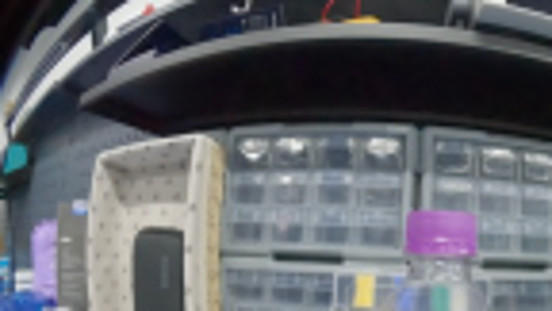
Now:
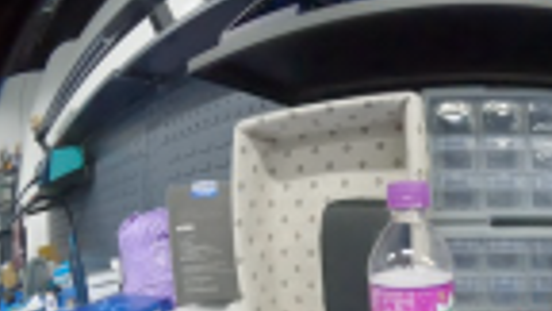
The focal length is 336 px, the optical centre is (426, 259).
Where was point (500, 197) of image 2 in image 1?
[283, 232]
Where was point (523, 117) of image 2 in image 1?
[313, 152]
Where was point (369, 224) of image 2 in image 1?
[160, 251]
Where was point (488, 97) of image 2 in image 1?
[284, 134]
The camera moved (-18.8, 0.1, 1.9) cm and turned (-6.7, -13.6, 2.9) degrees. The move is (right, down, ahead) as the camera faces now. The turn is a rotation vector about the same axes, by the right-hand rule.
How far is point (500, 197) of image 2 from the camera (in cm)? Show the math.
In image 1: (283, 232)
Lens distortion: too large to triangulate
Depth by eye ≈ 42.9 cm
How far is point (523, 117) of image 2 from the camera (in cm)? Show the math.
In image 1: (313, 152)
Lens distortion: too large to triangulate
Depth by eye ≈ 40.4 cm
